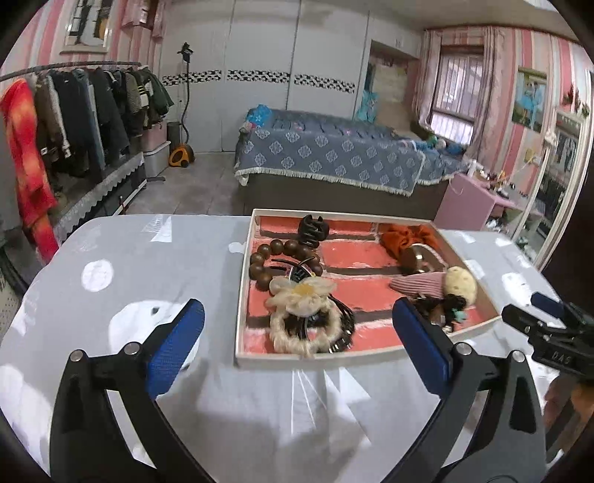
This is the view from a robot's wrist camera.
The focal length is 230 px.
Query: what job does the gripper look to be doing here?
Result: probably sorting or picking up hair accessories
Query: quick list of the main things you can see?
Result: box of hair accessories, table, bed, clothes rack, mirror, gripper fingers
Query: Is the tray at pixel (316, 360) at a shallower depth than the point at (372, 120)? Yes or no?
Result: yes
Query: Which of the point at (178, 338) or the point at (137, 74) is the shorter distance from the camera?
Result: point at (178, 338)
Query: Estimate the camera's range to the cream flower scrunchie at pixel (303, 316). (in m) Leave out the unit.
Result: 0.19
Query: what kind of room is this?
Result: a bedroom with pink striped walls
